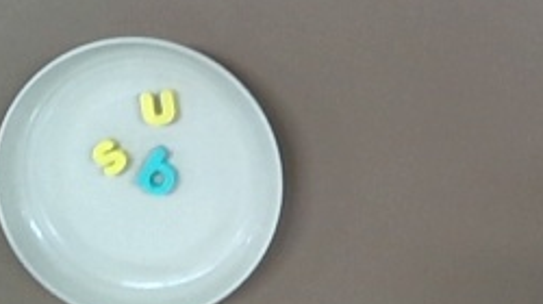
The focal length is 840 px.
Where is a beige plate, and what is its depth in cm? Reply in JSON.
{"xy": [92, 237], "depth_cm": 59.7}
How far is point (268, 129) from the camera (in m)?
0.559
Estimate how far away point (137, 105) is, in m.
0.583
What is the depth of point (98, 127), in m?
0.587
